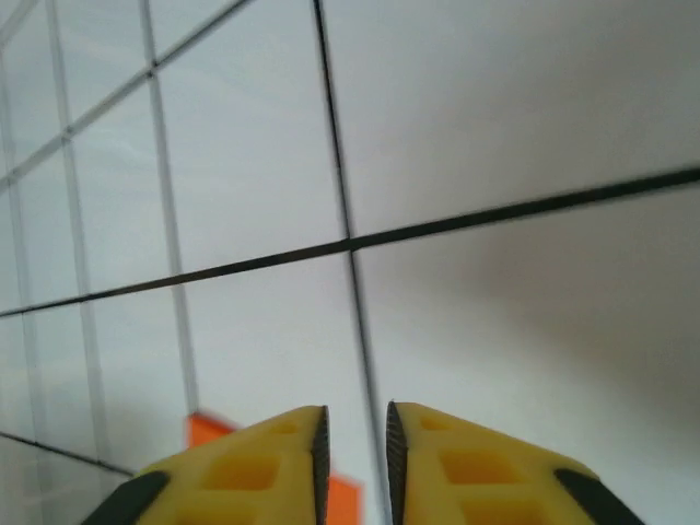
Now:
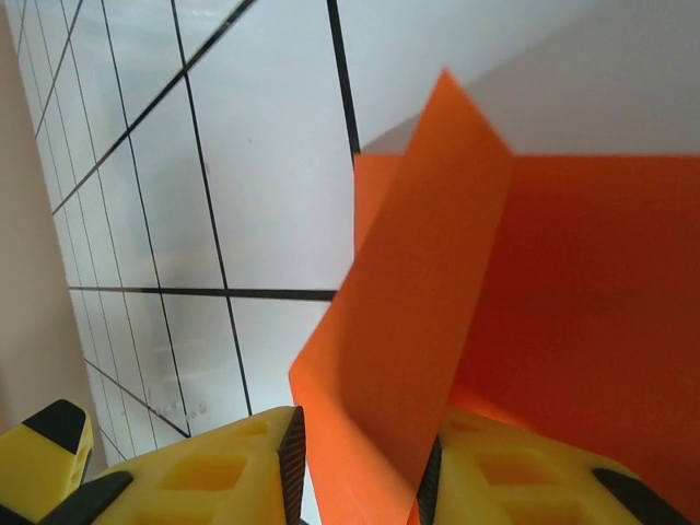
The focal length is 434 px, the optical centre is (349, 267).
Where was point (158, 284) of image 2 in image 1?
[40, 440]
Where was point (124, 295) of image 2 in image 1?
out of view
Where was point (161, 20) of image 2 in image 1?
[70, 255]
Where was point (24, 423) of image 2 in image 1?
out of view
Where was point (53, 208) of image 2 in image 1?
out of view
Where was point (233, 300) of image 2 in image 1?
[110, 473]
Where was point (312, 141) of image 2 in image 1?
[170, 391]
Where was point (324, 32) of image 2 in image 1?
[179, 335]
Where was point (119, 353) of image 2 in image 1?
out of view
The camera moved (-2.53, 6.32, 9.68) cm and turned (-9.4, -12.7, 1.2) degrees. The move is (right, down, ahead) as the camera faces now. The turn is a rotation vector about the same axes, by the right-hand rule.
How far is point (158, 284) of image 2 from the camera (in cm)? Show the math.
Match in image 1: (40, 440)
Lens distortion: small
Corrected for the turn = (40, 440) rotated by (9.4, 12.7, -1.2) degrees = (180, 352)
Parallax in y = 352 - 284 = 68 px
Pixels from centre = 352 - 267 = 85 px
Depth = (focal length * move down - pixels from centre * move ahead) / parallax = (434 * 6.32 - 85 * 9.68) / 68 = (2742.88 - 822.8) / 68 = 1920.08 / 68 = 28.2 cm
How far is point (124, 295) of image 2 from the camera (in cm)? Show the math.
Match in image 1: out of view, so can't triangulate
Estimated depth: about 34.9 cm
